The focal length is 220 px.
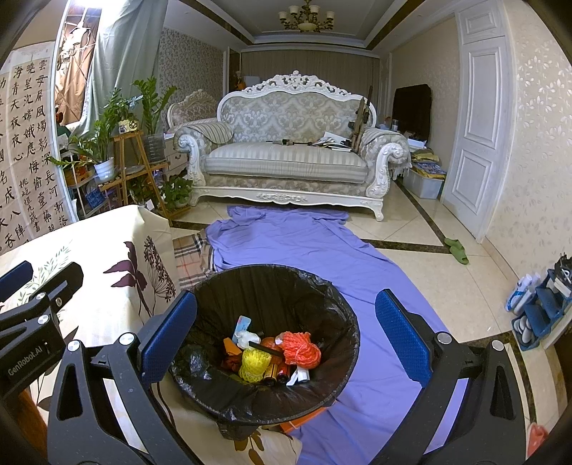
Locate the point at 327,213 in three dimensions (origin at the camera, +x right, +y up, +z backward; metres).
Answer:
(0.318, 0.141, -1.713)

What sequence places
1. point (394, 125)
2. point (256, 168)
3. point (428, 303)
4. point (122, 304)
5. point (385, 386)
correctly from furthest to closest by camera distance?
point (394, 125) > point (256, 168) > point (428, 303) > point (385, 386) > point (122, 304)

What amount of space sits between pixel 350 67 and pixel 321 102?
364.0 centimetres

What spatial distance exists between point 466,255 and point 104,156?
2.718 m

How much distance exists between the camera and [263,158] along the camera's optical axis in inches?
61.10

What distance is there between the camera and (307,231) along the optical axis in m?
1.499

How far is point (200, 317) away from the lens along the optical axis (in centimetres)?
32.6

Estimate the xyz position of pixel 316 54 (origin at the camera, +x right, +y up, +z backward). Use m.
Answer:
(0.710, 4.294, -4.084)

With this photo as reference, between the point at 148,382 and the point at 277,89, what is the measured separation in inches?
97.86

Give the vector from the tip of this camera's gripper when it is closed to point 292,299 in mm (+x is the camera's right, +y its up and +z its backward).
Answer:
(8, -89, -261)

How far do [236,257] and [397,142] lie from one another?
1393mm

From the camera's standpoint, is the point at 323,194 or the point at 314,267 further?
the point at 323,194

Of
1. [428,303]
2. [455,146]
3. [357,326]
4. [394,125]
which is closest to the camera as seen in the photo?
[357,326]

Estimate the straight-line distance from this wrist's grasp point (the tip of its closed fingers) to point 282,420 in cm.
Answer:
16.6

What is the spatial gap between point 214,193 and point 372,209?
1.297m

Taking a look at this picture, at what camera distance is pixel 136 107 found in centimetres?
107.6

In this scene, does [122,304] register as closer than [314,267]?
Yes

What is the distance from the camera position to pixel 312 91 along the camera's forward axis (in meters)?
1.957

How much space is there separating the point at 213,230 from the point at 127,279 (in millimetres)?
1280

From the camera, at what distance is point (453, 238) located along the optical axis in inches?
58.76

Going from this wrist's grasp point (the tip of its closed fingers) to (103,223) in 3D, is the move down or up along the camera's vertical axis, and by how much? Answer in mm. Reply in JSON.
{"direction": "up", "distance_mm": 53}

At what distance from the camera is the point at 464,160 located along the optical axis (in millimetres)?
1642

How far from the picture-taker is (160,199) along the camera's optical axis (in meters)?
1.413

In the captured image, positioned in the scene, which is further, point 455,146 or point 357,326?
point 455,146

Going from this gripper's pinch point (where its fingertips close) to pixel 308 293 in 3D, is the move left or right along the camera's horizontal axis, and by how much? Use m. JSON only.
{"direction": "right", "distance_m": 0.036}

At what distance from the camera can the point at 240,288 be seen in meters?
0.384

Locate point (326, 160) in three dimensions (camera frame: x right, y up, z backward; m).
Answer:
(0.286, 0.507, -1.515)
